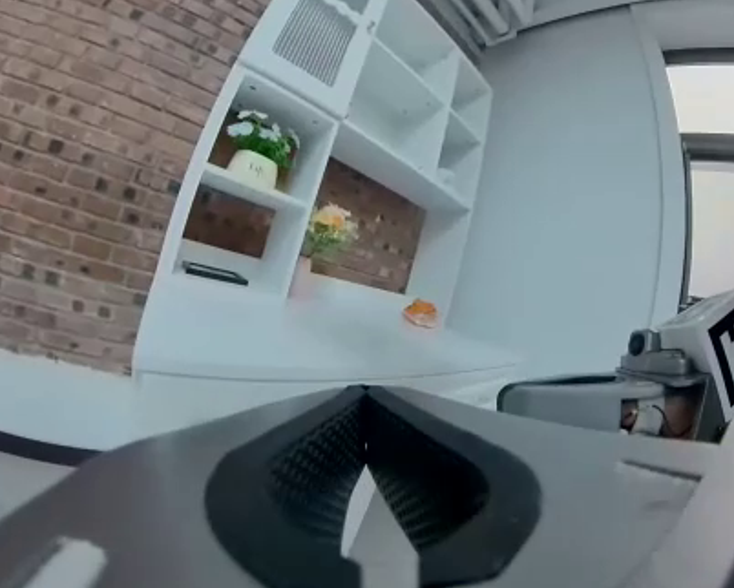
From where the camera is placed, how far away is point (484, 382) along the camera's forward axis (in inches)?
26.13

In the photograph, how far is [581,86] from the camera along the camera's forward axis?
100.5cm

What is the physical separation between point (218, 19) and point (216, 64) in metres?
0.180

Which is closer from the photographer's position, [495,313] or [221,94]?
[221,94]

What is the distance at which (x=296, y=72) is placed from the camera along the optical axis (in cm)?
52.0

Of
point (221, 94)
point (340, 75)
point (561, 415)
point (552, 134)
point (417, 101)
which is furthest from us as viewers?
point (552, 134)

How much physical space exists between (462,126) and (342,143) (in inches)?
22.05

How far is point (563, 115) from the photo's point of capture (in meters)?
1.093

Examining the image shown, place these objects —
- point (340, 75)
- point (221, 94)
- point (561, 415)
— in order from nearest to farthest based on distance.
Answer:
point (561, 415)
point (221, 94)
point (340, 75)

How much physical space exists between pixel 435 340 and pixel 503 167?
1142mm

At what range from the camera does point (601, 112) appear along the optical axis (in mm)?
943

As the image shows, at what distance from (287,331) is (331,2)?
2.799ft

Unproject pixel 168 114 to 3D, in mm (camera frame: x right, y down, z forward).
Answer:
(-596, -517, 605)

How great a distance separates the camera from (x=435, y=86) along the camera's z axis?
93.4cm

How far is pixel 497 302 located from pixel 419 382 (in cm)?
101.4

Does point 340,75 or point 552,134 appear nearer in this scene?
point 340,75

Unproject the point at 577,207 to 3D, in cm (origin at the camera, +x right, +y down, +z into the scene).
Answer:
(97.7, -37.2, 105.1)

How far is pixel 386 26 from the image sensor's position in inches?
31.47

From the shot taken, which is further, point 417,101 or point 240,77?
point 417,101

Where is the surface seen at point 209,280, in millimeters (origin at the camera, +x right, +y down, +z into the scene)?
(-361, -24, 581)

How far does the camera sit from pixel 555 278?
1.109 metres

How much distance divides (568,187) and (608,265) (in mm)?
420

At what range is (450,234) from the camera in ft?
3.788
